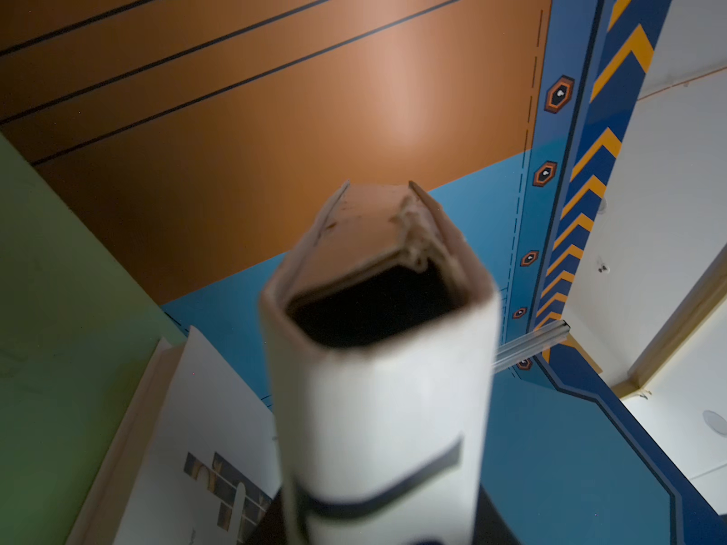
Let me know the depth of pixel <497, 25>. It's about 33.4 centimetres away.
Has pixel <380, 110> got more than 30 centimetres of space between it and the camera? yes
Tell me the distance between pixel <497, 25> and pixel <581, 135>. Around 23.9 centimetres, point to point.
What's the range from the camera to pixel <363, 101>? I'd estimate 35.1 centimetres.
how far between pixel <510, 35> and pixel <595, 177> That's roughly 32.6 centimetres.
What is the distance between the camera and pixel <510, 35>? Maybe 34.5 centimetres.
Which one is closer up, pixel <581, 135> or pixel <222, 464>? Pixel <222, 464>, it seems.
